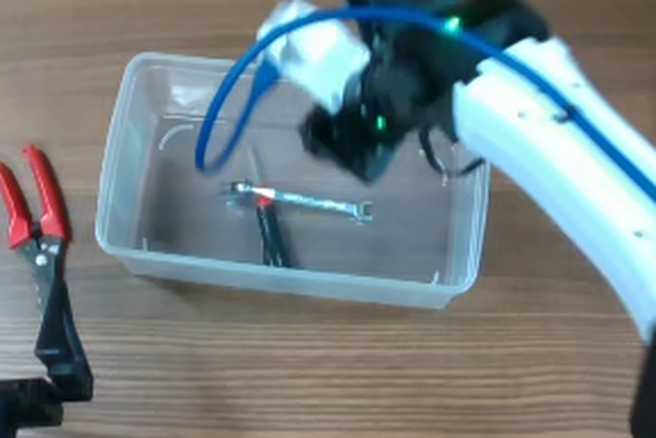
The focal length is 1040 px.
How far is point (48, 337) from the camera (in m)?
0.70
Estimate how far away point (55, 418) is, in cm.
72.0
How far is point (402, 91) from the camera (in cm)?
59.8
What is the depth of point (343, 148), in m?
0.74
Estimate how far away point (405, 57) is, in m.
0.59
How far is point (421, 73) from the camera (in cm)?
58.5
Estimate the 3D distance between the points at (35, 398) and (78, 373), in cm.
3.8
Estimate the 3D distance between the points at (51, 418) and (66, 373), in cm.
4.1
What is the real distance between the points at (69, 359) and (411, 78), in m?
0.30
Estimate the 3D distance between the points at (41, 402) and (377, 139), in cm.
29.6
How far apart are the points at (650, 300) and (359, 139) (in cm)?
30.9
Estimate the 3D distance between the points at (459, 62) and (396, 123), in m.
0.15
